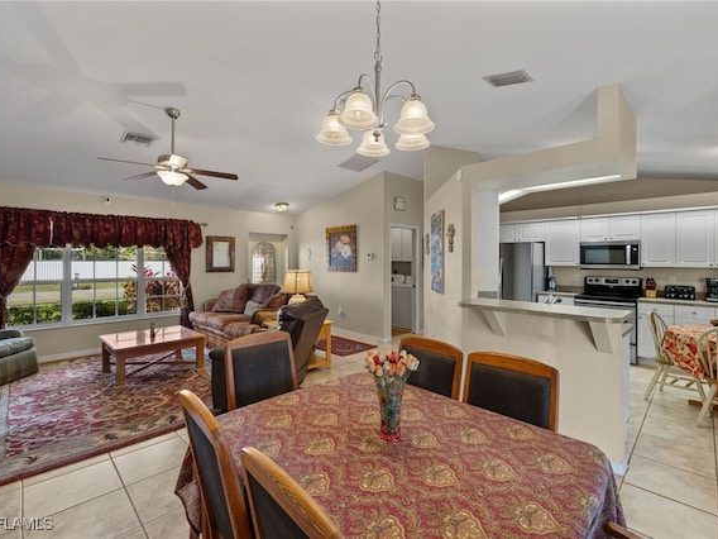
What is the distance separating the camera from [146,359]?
488 centimetres

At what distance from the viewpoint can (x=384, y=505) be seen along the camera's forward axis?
97cm

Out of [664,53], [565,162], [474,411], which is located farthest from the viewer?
[565,162]

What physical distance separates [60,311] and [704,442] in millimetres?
7469

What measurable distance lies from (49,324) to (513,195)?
21.9 feet

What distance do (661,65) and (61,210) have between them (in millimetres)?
6741

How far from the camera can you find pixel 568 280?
5.52 m

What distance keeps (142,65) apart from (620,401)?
410cm

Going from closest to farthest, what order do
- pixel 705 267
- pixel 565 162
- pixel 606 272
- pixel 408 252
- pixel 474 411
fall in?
pixel 474 411
pixel 565 162
pixel 705 267
pixel 606 272
pixel 408 252

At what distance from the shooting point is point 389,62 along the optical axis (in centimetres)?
250

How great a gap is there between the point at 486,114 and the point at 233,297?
4765 millimetres

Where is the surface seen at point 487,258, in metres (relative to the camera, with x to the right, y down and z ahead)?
(1.39, -0.11, 3.73)

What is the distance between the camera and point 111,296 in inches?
222

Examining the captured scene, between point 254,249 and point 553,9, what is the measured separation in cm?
665

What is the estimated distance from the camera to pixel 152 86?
2.88 m

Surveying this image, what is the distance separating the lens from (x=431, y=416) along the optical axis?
1.54 metres

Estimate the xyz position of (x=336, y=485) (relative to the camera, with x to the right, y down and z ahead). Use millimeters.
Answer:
(-66, 657, 1068)

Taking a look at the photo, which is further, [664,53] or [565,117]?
[565,117]

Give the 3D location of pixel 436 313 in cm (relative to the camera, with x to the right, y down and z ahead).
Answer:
(94, 52, 417)

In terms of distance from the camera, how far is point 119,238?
17.7ft

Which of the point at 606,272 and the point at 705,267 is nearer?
the point at 705,267

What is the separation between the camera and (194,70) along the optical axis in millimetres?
2721

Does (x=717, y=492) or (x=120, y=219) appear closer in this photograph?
(x=717, y=492)
